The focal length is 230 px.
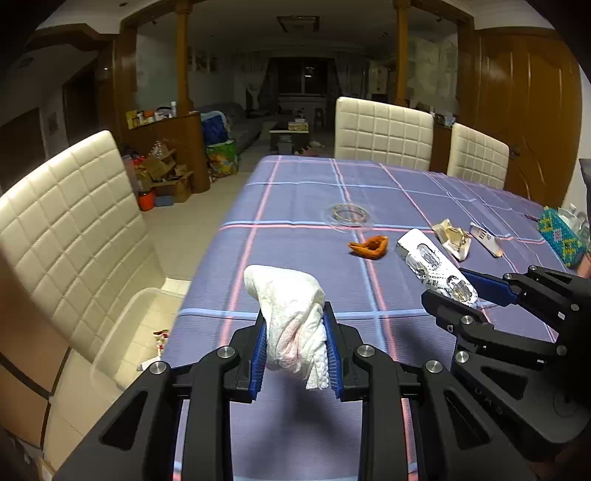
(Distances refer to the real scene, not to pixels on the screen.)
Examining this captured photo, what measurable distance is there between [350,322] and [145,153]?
261.5 cm

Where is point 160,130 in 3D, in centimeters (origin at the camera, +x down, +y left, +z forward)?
(-122.5, 138.0, 177.1)

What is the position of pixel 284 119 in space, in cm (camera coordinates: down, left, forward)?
(-296.7, 24.9, 450.1)

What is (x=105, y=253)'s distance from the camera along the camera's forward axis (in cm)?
39.8

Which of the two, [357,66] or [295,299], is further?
[357,66]

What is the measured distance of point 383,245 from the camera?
287mm

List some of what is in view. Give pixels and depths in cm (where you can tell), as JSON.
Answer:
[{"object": "torn white packet", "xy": [484, 237], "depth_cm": 31.2}, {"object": "crumpled cream wrapper", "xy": [453, 237], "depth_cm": 30.2}, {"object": "crumpled white tissue", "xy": [292, 315], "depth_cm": 9.5}, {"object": "clear plastic bin", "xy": [137, 326]}, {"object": "orange peel", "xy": [369, 246], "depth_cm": 30.0}, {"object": "plaid tablecloth", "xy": [296, 185], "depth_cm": 46.7}]

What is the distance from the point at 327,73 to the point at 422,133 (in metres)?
5.56

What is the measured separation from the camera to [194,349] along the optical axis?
0.18 meters

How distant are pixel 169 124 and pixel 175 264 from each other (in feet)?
4.79

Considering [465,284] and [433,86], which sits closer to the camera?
[465,284]

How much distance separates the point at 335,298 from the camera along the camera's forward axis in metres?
0.24

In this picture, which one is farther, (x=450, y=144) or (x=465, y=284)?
(x=450, y=144)

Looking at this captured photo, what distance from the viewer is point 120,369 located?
1.304ft

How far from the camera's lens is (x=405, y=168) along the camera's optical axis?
24.52 inches

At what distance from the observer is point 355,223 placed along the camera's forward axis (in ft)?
1.17

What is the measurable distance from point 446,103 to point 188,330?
2773 millimetres

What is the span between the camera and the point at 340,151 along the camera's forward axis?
74.3cm
